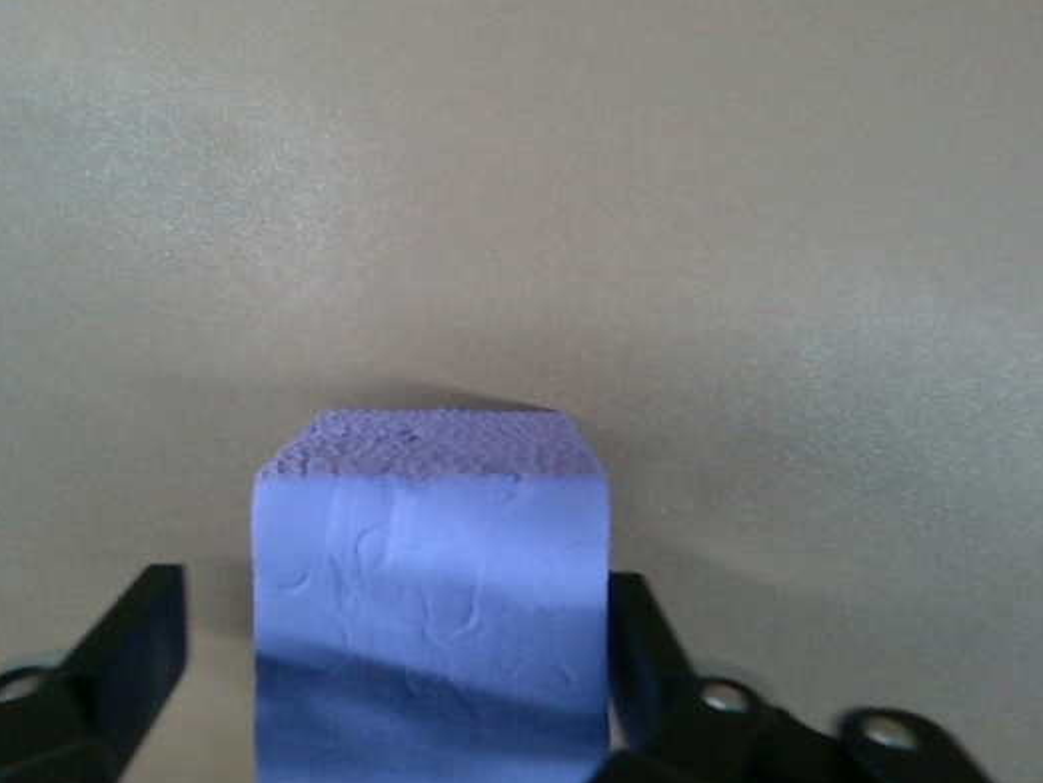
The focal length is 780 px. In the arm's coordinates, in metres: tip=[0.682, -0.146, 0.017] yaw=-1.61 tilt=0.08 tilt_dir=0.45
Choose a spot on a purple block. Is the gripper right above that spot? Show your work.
Purple block: at (430, 542)
Where the gripper would land: (395, 614)
Error right in the picture ~ 0.011 m
Error up in the picture ~ 0.027 m
Picture right, in the arm's axes = (cos(yaw), sin(yaw)) = (cos(-1.61), sin(-1.61)) = (-0.039, -0.999)
Picture up, in the arm's axes = (-sin(yaw), cos(yaw)) = (0.999, -0.039)
Move = error right * picture right + error up * picture up = 0.011 * (-0.039, -0.999) + 0.027 * (0.999, -0.039) = (0.027, -0.012) m
Goal = tip + move = (0.682, -0.146) + (0.027, -0.012) = (0.709, -0.158) m
Length of the move = sqrt(0.027**2 + (-0.012)**2) = 0.030 m
Lined up (within 0.02 m)? 0.030 >= 0.02, so no
